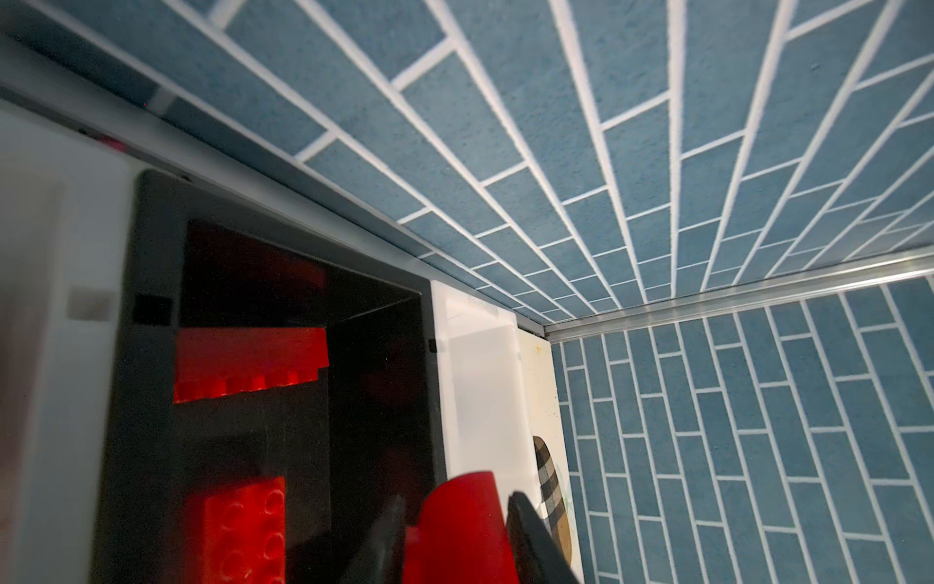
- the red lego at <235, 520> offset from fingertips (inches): 3.5 left, 1.6 down, 0.8 forward
